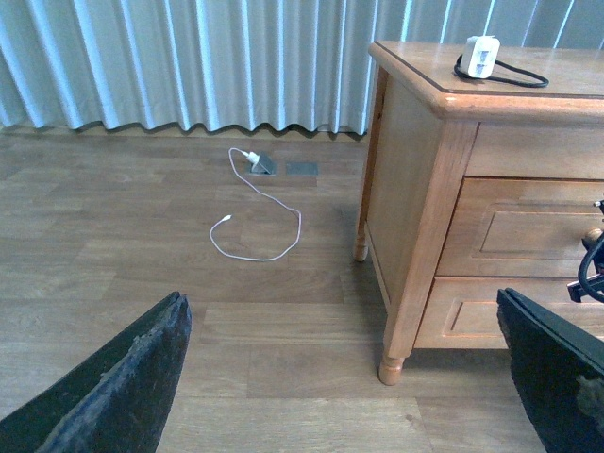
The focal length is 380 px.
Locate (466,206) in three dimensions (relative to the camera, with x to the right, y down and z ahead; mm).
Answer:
(197, -31, 448)

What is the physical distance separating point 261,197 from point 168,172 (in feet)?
1.401

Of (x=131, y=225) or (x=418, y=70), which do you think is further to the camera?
(x=131, y=225)

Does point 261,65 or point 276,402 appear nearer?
point 276,402

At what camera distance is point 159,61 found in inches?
62.16

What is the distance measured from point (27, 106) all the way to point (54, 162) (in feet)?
1.273

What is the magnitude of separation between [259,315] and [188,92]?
1.237 m

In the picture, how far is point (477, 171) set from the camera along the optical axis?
42.2 centimetres

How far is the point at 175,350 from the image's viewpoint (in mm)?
89

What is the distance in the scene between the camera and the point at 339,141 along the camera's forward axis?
5.828 feet

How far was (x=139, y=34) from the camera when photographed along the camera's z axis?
1.510 meters

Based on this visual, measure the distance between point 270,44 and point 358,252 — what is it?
1082 millimetres

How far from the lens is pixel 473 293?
529 millimetres

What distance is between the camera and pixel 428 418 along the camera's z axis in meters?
0.618

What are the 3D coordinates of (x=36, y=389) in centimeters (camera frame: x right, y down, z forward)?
(-46.6, 27.6, 65.5)

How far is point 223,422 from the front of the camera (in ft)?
2.000

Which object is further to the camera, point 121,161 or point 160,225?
point 121,161

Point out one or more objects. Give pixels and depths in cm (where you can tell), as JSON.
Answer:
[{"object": "thin white cable", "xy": [269, 196]}, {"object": "wooden floor", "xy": [113, 245], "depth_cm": 102.0}]
